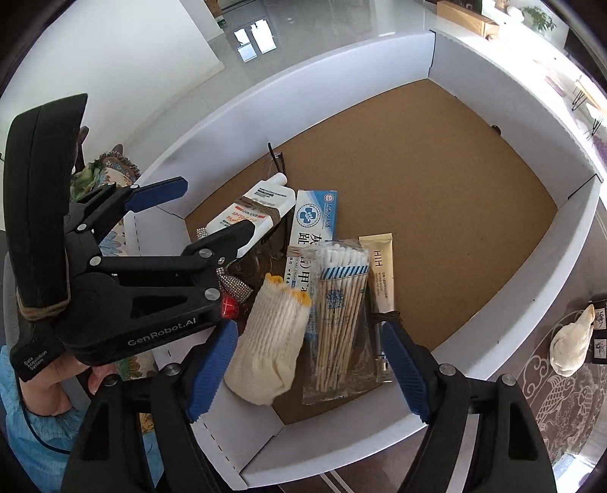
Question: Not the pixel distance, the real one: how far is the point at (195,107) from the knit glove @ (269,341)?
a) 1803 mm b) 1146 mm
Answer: a

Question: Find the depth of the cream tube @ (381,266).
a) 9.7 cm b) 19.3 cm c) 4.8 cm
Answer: b

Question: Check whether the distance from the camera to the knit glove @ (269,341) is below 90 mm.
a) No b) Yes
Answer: a

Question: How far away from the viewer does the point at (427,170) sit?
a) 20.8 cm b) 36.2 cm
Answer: a

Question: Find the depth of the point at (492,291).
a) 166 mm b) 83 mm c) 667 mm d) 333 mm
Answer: a

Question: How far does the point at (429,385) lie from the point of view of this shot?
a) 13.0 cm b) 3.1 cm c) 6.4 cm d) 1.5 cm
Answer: c

